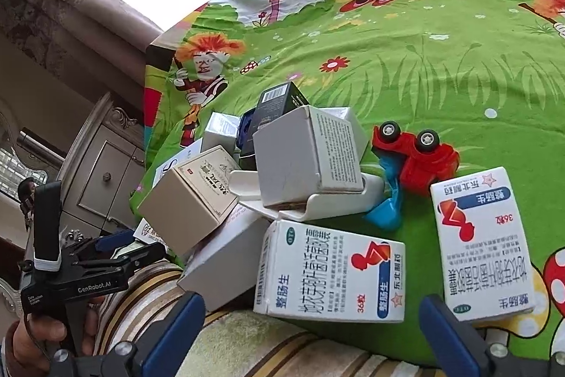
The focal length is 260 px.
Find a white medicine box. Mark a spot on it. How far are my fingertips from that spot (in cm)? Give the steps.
Where the fingertips would meet: pixel (315, 289), depth: about 12.9 cm
White medicine box: pixel (307, 153), depth: about 11.2 cm
Ahead = object depth - fingertip depth = 11.2 - 12.9 = -1.7 cm
Right of the fingertips: about -0.3 cm
Down from the fingertips: about -6.4 cm
Distance = sqrt(ahead^2 + right^2 + down^2) = sqrt((-1.7)^2 + (-0.3)^2 + (-6.4)^2) = 6.6 cm
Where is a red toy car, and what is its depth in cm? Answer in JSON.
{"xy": [432, 160], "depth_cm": 13.3}
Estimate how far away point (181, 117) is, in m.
0.402
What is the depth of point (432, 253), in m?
0.142
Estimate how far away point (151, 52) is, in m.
0.341
